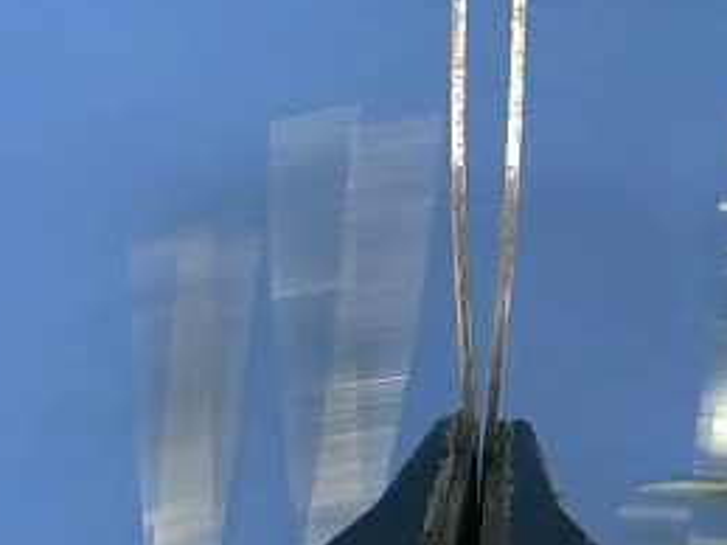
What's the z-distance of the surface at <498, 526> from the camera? ~4.0 inches
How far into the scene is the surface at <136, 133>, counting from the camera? ~11.3 inches
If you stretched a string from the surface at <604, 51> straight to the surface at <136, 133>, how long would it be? ~4.8 inches
